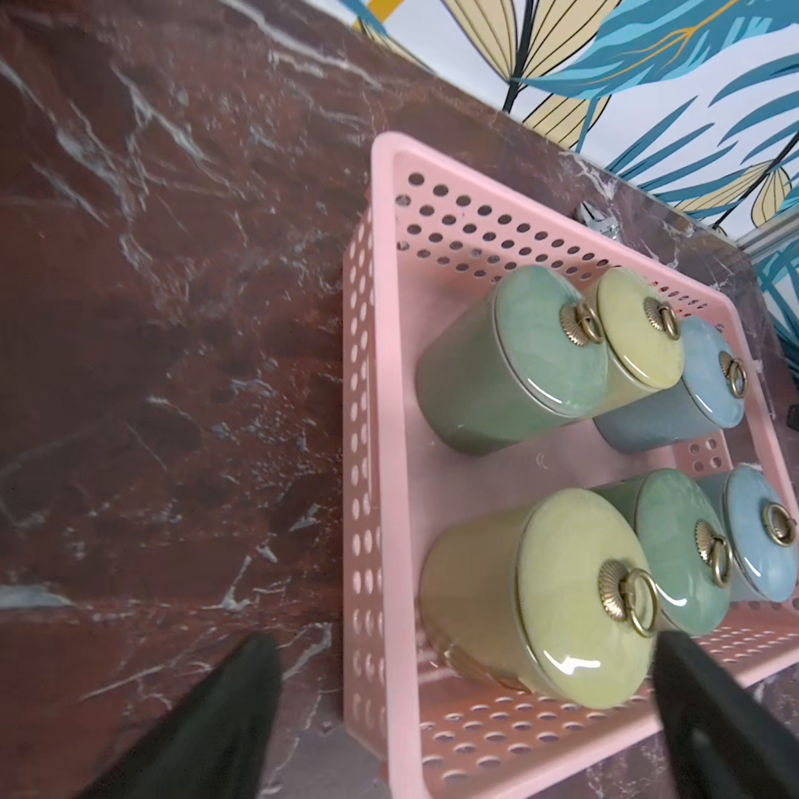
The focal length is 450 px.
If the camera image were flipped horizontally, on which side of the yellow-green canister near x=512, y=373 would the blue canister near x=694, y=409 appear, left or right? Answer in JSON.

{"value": "left"}

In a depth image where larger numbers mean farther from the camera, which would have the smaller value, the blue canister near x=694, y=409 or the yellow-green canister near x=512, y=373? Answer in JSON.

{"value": "the yellow-green canister"}

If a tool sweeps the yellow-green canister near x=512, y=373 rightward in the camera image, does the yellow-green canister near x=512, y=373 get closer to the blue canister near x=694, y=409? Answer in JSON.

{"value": "yes"}

